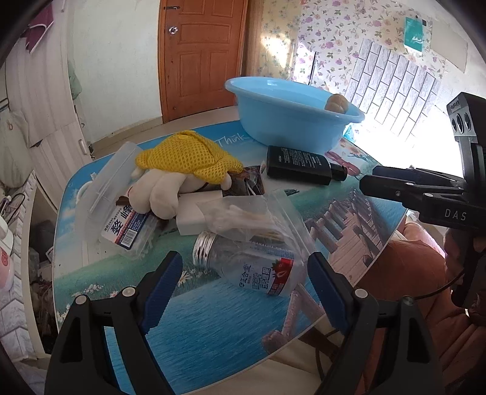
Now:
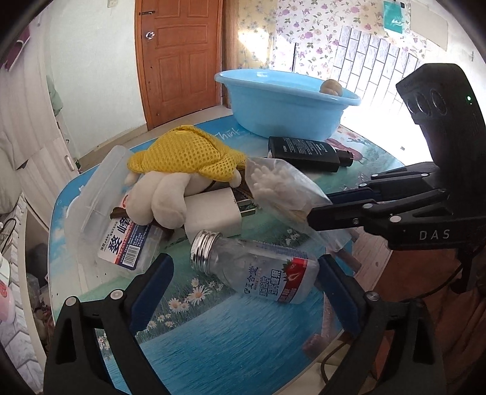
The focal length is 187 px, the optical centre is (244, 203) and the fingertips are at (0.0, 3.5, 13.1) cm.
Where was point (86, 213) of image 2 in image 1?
[95, 198]
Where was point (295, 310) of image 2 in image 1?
[261, 305]
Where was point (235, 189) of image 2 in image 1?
[225, 192]
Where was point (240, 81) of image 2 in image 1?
[247, 92]
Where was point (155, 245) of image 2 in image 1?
[150, 231]
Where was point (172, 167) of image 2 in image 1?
[171, 167]
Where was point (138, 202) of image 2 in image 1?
[139, 195]
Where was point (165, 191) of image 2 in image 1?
[163, 188]
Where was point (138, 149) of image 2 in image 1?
[146, 146]
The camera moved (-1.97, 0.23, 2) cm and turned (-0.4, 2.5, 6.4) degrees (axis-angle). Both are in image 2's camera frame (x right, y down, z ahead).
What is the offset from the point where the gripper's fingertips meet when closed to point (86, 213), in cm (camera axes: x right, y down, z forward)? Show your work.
Match in image 1: (95, 198)
Lens distortion: too large to triangulate
Depth by eye ≈ 10.1 cm
Right of the camera ≈ -11.6 cm
Down from the camera ≈ 0.8 cm
Offset = (right, down, depth) - fingertips = (-11.6, 0.8, 10.1) - (0.0, 3.5, 13.1) = (-11.6, -2.7, -3.0) cm
If I closed now, would that point be between the fingertips? no
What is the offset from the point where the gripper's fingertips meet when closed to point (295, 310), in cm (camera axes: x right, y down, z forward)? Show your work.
Match in image 1: (261, 305)
Lens distortion: too large to triangulate
Depth by eye ≈ 11.5 cm
Right of the camera ≈ 3.7 cm
Down from the camera ≈ 7.7 cm
Offset = (right, down, depth) - fingertips = (3.7, 7.7, 11.5) - (0.0, 3.5, 13.1) = (3.7, 4.2, -1.6) cm
If I closed now, would that point be between the fingertips? no
